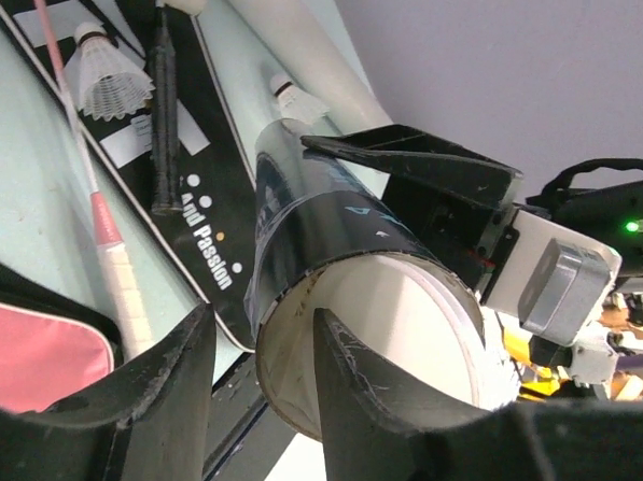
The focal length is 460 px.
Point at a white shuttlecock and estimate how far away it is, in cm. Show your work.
Pixel: (114, 83)
Edges: (79, 97), (123, 54)
Span in the image = sqrt((123 - 79)**2 + (97 - 54)**2) = 62 px
Actual span ~ 5.2 cm
Distance = focal length * actual span / span in the image = 460 * 5.2 / 62 = 38.6 cm
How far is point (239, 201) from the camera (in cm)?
50.1
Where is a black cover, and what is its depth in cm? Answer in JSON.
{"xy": [212, 226], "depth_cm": 47.7}
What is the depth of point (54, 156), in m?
0.395
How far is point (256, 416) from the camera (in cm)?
51.1
